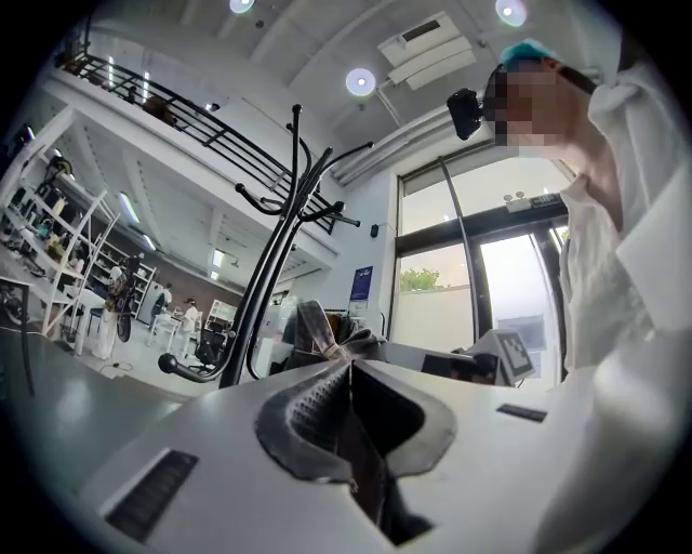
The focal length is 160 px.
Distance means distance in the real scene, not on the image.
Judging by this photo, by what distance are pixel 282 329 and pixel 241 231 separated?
2004 mm

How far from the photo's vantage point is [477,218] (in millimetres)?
1576

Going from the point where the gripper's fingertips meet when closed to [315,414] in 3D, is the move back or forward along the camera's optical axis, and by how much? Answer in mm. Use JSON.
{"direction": "back", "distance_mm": 33}

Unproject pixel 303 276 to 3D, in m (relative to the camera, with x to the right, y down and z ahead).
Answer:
(-0.968, -0.050, 3.399)

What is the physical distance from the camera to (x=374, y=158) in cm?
293.3

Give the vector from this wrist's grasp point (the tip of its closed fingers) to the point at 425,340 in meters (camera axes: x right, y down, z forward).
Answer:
(0.800, 0.596, 1.463)

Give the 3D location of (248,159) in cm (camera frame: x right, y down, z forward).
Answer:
(-165.4, -196.4, 208.1)

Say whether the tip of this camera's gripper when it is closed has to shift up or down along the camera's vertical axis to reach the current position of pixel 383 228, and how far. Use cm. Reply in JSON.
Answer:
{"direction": "up", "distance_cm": 77.3}

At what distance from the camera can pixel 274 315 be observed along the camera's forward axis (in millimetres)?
2524

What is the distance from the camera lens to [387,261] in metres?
2.061

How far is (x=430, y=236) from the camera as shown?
194.5 cm

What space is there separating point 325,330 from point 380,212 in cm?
263.6

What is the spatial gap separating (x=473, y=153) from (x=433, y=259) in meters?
2.405

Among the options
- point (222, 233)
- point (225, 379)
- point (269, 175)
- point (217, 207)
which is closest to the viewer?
point (225, 379)

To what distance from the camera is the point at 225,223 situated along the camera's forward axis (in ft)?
8.112

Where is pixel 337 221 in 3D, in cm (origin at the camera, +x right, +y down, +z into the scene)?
(-23.4, -123.3, 337.6)

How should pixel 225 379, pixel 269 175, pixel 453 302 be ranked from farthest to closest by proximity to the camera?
1. pixel 269 175
2. pixel 453 302
3. pixel 225 379

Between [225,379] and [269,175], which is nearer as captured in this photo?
[225,379]

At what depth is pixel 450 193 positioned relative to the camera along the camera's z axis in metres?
2.057

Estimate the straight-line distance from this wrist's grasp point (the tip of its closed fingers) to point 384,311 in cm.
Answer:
179.1

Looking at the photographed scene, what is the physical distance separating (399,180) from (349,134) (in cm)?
189.2

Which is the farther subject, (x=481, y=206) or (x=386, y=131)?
(x=386, y=131)

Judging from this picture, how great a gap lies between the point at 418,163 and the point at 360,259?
241.7cm

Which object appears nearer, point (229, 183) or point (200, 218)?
point (229, 183)

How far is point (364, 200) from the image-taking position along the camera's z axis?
118.28 inches

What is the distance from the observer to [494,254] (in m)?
1.379

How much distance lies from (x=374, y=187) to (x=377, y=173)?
55.2cm
